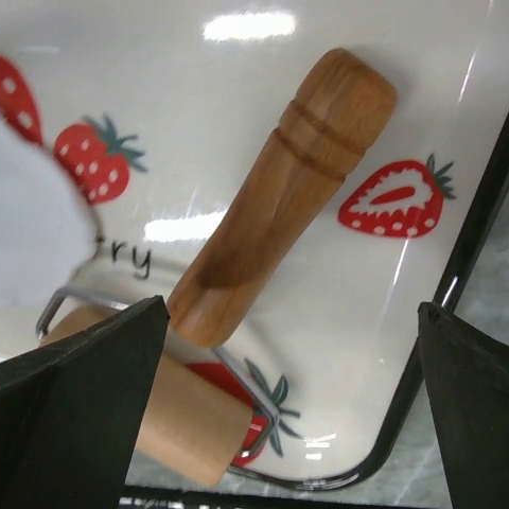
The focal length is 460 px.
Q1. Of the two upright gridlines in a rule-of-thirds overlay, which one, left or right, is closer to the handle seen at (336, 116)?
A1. Right

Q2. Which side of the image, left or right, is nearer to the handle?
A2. Right

